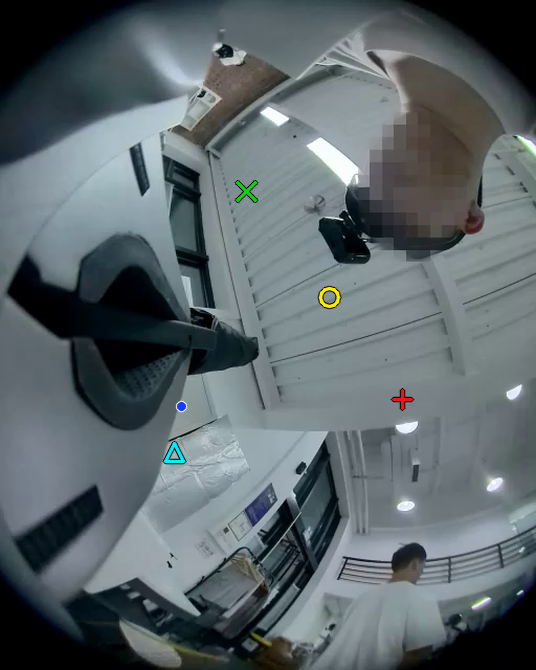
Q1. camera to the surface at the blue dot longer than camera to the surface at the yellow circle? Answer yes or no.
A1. No.

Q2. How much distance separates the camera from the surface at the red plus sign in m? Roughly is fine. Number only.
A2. 0.92

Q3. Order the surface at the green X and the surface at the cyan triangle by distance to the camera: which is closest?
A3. surface at the cyan triangle

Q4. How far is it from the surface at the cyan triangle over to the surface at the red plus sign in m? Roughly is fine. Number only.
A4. 1.49

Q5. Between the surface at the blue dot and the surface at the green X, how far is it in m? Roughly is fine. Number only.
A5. 3.01

